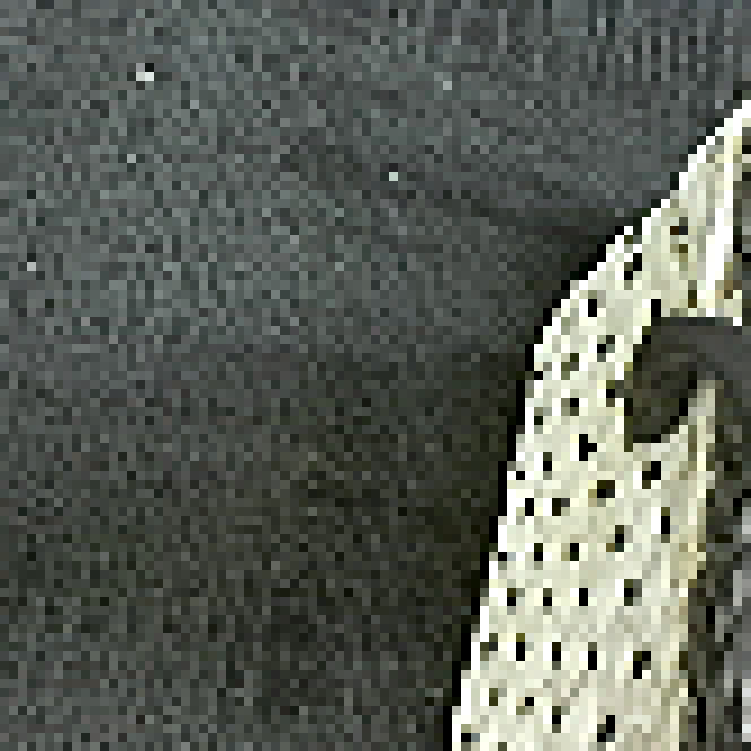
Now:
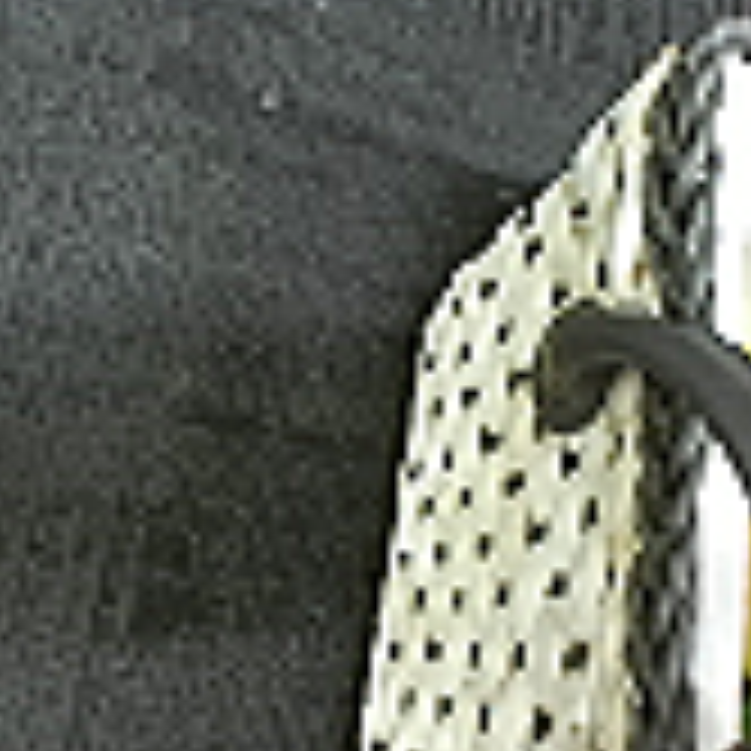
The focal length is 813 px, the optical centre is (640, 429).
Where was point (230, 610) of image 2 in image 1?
[349, 691]
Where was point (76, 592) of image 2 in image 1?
[206, 673]
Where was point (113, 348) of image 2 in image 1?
[245, 428]
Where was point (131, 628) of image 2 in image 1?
[257, 709]
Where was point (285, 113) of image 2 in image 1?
[408, 188]
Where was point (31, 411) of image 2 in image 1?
[167, 492]
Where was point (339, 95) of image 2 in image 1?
[458, 167]
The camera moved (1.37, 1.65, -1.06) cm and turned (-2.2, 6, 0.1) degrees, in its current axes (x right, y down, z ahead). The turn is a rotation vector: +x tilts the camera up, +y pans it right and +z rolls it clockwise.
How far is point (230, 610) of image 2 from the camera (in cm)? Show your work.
In image 1: (349, 691)
Lens distortion: small
With the camera's turn undone = (349, 691) rotated by (2.2, -6, -0.1) degrees = (253, 668)
Parallax in y = 668 − 610 = 58 px
Pixels from centre = 668 − 429 = 239 px
Depth = (focal length × move down − pixels from centre × move ahead) / parallax = (813 × 1.65 − 239 × (-1.06)) / 58 = (1341.45 − (-253.34)) / 58 = 1594.79 / 58 = 27.5 cm
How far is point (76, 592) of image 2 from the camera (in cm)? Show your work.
In image 1: (206, 673)
Lens distortion: small
With the camera's turn undone = (206, 673) rotated by (2.2, -6, -0.1) degrees = (96, 655)
Parallax in y = 655 − 592 = 63 px
Pixels from centre = 655 − 429 = 226 px
Depth = (focal length × move down − pixels from centre × move ahead) / parallax = (813 × 1.65 − 226 × (-1.06)) / 63 = (1341.45 − (-239.56)) / 63 = 1581.01 / 63 = 25.1 cm
